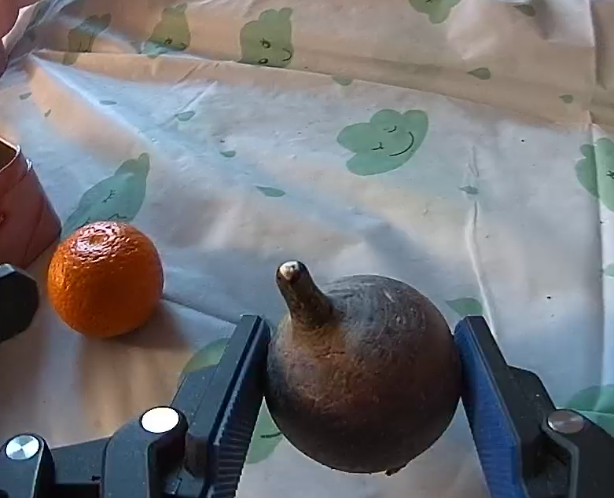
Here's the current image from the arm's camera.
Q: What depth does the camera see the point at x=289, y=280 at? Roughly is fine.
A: 9 cm
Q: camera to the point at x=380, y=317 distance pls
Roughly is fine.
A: 10 cm
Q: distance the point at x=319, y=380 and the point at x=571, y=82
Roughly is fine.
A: 24 cm
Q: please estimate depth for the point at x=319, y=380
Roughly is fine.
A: 10 cm
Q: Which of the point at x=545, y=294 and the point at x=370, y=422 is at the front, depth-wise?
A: the point at x=370, y=422
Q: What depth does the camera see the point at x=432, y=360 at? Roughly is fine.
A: 10 cm
